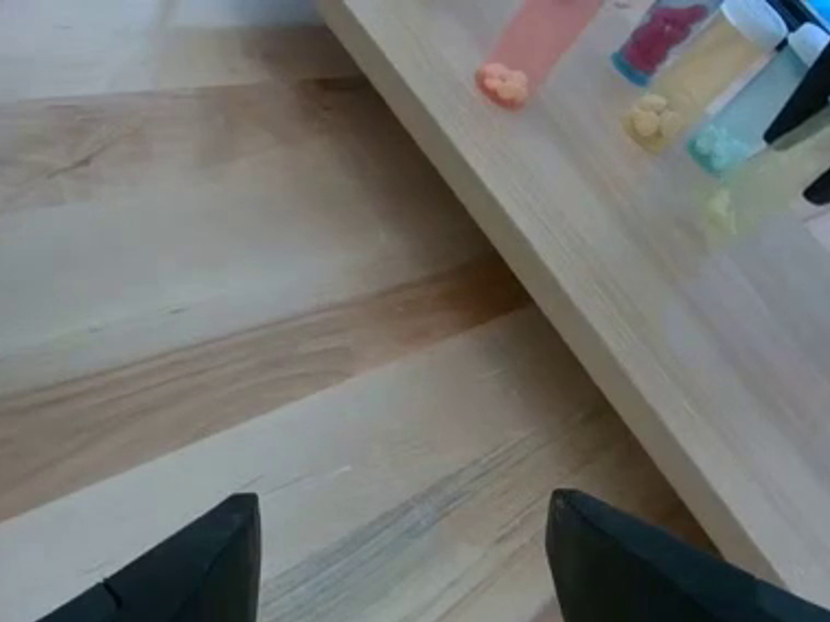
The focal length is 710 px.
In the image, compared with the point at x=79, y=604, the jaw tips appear higher.
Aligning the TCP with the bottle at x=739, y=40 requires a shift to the right.
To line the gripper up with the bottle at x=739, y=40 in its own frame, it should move 141 mm to the right and 93 mm up.
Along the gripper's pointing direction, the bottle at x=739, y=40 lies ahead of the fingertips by 202 mm.
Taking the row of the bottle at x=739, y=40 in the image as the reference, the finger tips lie below it.
